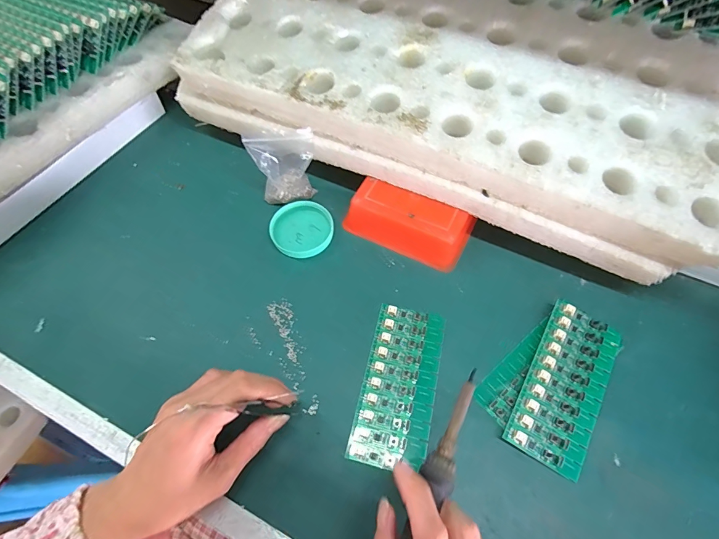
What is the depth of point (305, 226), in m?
0.40
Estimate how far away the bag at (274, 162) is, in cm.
39.8
